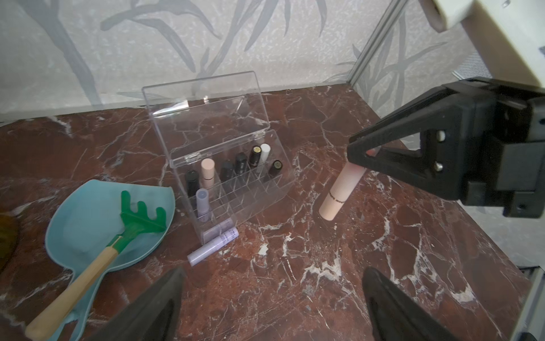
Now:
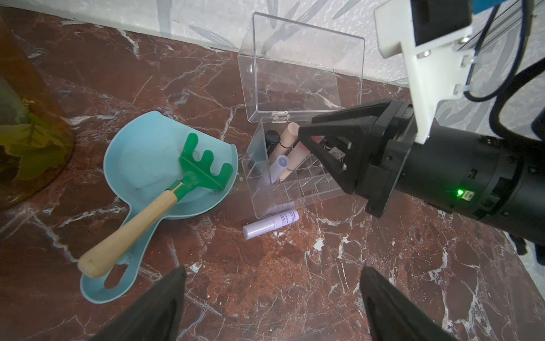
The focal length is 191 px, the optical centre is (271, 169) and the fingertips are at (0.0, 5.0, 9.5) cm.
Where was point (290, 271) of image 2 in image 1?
[238, 281]
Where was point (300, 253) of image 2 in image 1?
[246, 263]
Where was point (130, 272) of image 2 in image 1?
[78, 327]
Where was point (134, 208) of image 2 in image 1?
[78, 271]
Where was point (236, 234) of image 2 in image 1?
[183, 264]
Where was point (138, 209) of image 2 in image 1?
[80, 271]
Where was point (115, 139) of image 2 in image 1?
[54, 216]
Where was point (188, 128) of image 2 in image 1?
[125, 185]
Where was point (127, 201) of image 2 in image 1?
[71, 267]
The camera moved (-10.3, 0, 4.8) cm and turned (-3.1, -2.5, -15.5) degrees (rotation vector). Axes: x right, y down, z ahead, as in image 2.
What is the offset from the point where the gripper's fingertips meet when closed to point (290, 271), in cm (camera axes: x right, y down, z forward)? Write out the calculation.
Same point in image 1: (238, 281)
Lens distortion: small
Corrected for the turn = (238, 281) rotated by (3.1, 2.5, 15.5) degrees = (221, 256)
Shift in x = 221 - 290 = -69 px
Pixels from centre = 221 - 271 = -50 px
Depth = (focal length * move right - pixels from centre * move ahead) / shift = (191 * (-10.3) - (-50) * 4.8) / (-69) = (-1967.3 - (-240)) / (-69) = -1727.3 / (-69) = 25.0 cm
Right of the camera ~ 2.5 cm
Down from the camera ~ 12.5 cm
Offset = (right, down, depth) - fingertips = (2.5, 12.5, 25.0) - (0.0, 5.0, 9.5) = (2.5, 7.5, 15.5) cm
Between the fingers? no
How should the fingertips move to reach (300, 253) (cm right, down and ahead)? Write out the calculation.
Same point in image 1: (246, 263)
Lens distortion: small
Corrected for the turn = (246, 263) rotated by (3.1, 2.5, 15.5) degrees = (233, 241)
Shift in x = 233 - 300 = -67 px
Pixels from centre = 233 - 271 = -38 px
Depth = (focal length * move right - pixels from centre * move ahead) / shift = (191 * (-10.3) - (-38) * 4.8) / (-67) = (-1967.3 - (-182.4)) / (-67) = -1784.9 / (-67) = 26.6 cm
Right of the camera ~ 4.1 cm
Down from the camera ~ 11.0 cm
Offset = (right, down, depth) - fingertips = (4.1, 11.0, 26.6) - (0.0, 5.0, 9.5) = (4.1, 6.0, 17.1) cm
Between the fingers? no
